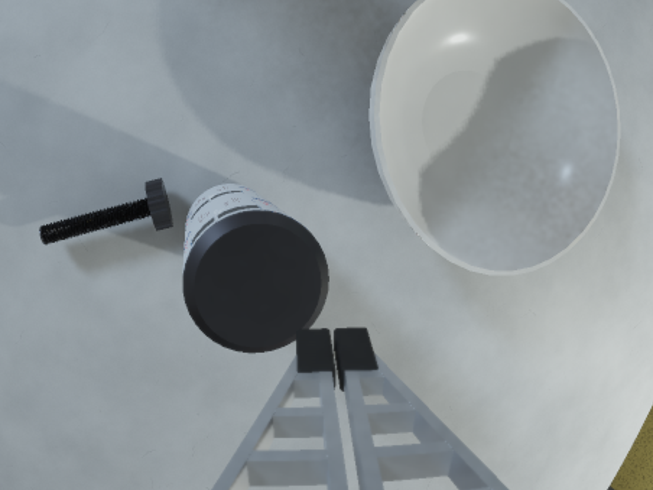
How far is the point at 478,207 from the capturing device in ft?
1.080

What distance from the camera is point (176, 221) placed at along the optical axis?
0.288 meters

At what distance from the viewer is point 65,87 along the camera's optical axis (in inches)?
10.03

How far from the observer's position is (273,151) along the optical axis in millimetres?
296

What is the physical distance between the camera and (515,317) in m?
0.369

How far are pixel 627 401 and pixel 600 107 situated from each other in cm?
31.6

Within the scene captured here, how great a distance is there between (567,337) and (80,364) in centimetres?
38.1

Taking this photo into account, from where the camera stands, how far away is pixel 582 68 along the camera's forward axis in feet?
0.975

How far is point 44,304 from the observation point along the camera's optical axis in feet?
0.901

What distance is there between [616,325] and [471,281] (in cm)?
18.1

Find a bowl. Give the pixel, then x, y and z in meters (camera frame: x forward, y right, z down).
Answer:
(494,122), at (0.327, 0.118, -0.086)

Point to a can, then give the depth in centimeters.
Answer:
[250,271], 16.9 centimeters

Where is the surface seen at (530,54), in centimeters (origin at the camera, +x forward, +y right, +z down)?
(31.0, 14.3, -13.3)

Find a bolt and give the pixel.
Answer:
(114, 216)

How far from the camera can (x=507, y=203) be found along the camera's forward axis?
0.332 m

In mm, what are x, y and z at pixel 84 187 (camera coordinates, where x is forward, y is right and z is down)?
(269, -143, -35)
